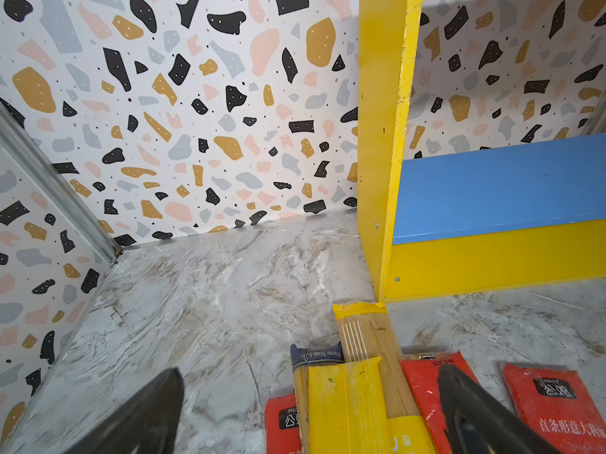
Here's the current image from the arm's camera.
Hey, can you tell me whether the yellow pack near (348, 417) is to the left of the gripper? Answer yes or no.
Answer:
No.
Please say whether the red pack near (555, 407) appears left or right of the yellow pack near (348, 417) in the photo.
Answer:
Right.
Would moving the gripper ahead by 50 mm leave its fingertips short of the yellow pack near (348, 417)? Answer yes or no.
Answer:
Yes.
